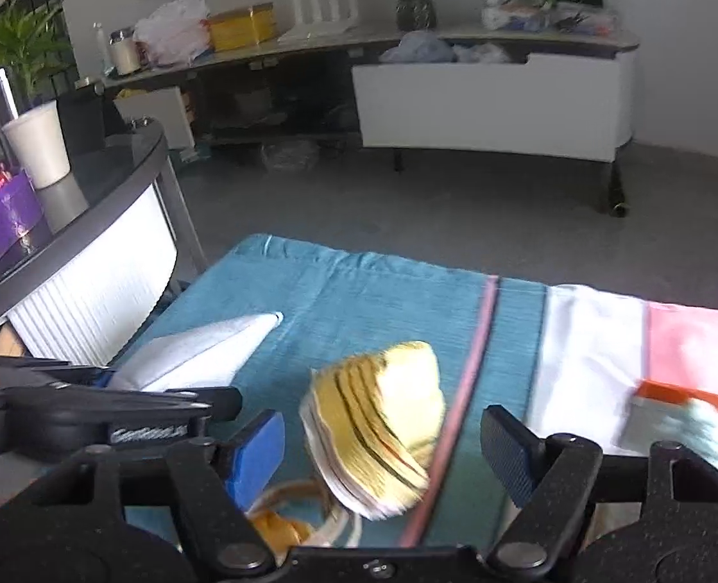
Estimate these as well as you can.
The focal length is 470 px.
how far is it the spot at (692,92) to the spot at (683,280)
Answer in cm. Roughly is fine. 67 centimeters
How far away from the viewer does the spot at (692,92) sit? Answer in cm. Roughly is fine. 105 centimeters
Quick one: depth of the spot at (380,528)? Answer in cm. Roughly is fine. 20 centimeters
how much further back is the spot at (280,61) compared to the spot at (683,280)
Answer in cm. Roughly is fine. 38 centimeters
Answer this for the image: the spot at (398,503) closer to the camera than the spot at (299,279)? yes
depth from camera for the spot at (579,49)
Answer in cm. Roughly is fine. 86 centimeters
